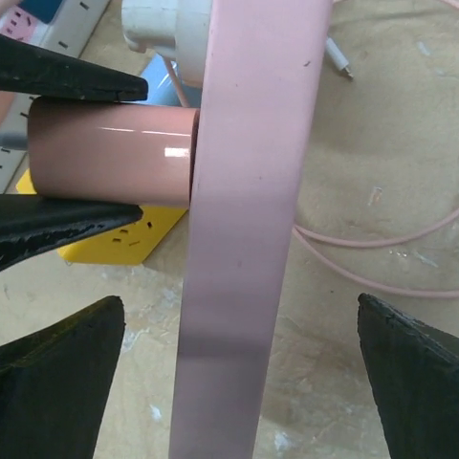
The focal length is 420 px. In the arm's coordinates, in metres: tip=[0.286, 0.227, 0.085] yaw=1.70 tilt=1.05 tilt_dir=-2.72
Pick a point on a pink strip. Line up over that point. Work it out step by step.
Pink strip: pixel (268, 33)
Going straight down, the gripper lands at: (238, 308)
Offset right in the picture ≈ 0.035 m
Offset up in the picture ≈ 0.063 m
Picture right, in the arm's axes = (cos(yaw), sin(yaw)) = (cos(1.70), sin(1.70)) = (-0.129, 0.992)
Picture up, in the arm's axes = (-sin(yaw), cos(yaw)) = (-0.992, -0.129)
Move = offset right × picture right + offset up × picture up = 0.035 × (-0.129, 0.992) + 0.063 × (-0.992, -0.129) = (-0.067, 0.027) m
Target = tip + move = (0.286, 0.227) + (-0.067, 0.027) = (0.219, 0.254) m
Length of the move = √((-0.067)² + 0.027²) = 0.072 m
Lined up to begin with (within 0.02 m)? 0.072 ≥ 0.02, so no
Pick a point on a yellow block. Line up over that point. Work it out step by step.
Yellow block: pixel (121, 246)
Going straight down, the gripper lands at: (238, 308)
Offset right in the picture ≈ -0.086 m
Offset up in the picture ≈ 0.032 m
Picture right, in the arm's axes = (cos(yaw), sin(yaw)) = (cos(1.70), sin(1.70)) = (-0.129, 0.992)
Picture up, in the arm's axes = (-sin(yaw), cos(yaw)) = (-0.992, -0.129)
Move = offset right × picture right + offset up × picture up = -0.086 × (-0.129, 0.992) + 0.032 × (-0.992, -0.129) = (-0.021, -0.089) m
Target = tip + move = (0.286, 0.227) + (-0.021, -0.089) = (0.265, 0.138) m
Length of the move = √((-0.021)² + (-0.089)²) = 0.091 m
Lined up to begin with (within 0.02 m)? 0.091 ≥ 0.02, so no
